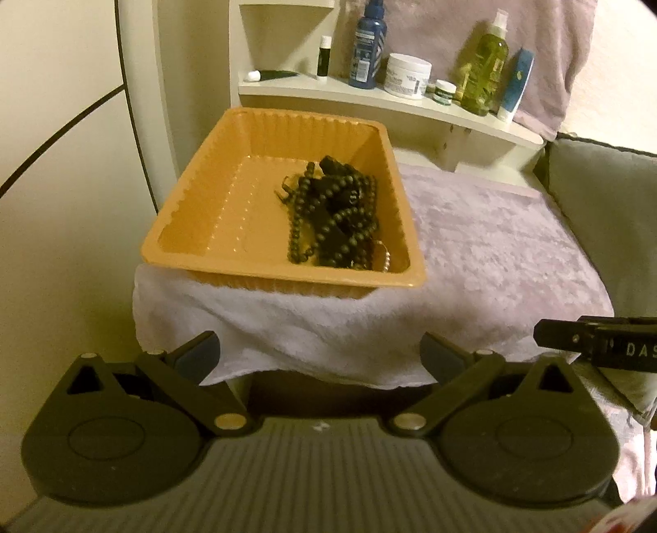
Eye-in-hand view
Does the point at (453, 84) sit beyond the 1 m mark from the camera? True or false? False
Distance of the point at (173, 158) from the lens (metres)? 0.52
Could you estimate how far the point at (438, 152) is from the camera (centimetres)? 48
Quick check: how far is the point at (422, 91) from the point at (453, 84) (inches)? 3
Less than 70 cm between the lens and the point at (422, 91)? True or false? True
